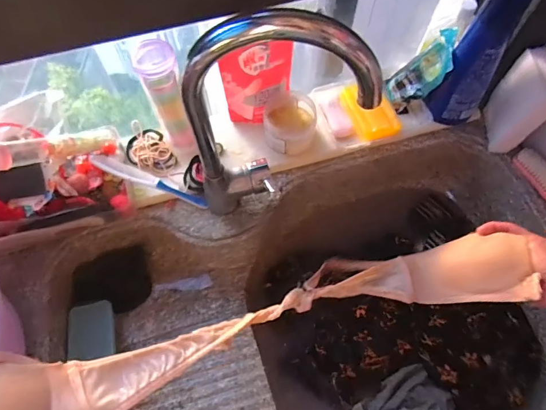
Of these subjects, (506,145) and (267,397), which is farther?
(506,145)

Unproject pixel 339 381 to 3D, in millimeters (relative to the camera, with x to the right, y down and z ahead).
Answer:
(112, 297, 637)

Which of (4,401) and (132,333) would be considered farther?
(132,333)

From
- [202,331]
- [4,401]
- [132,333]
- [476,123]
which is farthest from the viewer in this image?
[476,123]

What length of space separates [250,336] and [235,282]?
101 millimetres

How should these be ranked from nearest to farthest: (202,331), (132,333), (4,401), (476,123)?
(4,401) → (202,331) → (132,333) → (476,123)

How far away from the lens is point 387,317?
2.162 ft

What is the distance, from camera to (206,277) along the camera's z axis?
676 mm

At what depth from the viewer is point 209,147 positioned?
1.518 feet

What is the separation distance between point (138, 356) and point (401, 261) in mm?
389

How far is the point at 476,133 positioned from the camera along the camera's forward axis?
68.1 centimetres

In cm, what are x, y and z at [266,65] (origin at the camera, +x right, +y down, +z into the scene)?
(-1.0, -20.5, 57.1)

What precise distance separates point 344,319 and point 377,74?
0.453 metres

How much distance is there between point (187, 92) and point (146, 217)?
0.292 meters

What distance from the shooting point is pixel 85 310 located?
0.591 metres

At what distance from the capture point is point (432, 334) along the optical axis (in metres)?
0.663

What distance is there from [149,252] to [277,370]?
303mm

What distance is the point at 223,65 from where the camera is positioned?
21.87 inches

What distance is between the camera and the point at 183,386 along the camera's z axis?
1.843 feet

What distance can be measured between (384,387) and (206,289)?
33.4cm

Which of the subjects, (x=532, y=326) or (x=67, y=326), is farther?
(x=532, y=326)

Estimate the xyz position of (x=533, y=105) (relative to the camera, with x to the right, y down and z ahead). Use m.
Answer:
(0.372, -0.142, 0.558)

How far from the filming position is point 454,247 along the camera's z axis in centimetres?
55.2
